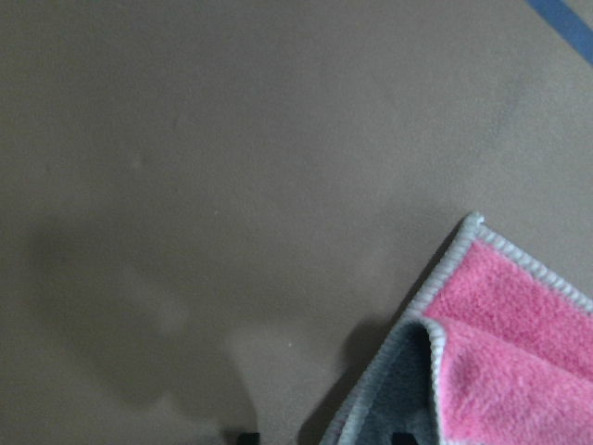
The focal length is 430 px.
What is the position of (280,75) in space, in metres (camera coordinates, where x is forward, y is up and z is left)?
(0.149, 0.052, 0.006)

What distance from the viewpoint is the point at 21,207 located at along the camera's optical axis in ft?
0.468

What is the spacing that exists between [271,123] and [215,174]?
0.026m

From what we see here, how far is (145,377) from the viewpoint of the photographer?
0.151 m

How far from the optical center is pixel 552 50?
0.525ft

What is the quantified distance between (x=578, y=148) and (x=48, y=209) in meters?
0.193

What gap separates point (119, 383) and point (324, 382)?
0.239 ft

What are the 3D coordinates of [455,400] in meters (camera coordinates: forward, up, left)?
(0.153, -0.062, -0.056)

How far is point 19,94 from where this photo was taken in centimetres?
14.0

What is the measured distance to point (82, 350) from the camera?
14.8cm

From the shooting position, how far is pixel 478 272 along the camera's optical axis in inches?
6.29

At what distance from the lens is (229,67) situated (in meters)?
0.147

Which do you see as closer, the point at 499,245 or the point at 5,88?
the point at 5,88

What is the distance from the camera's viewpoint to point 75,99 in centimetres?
14.2

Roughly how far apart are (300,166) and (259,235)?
2.8 centimetres

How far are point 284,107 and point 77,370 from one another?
116mm

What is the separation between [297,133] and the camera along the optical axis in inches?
5.95

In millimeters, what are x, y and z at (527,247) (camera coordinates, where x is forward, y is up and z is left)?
(164, -9, -88)

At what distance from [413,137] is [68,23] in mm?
123
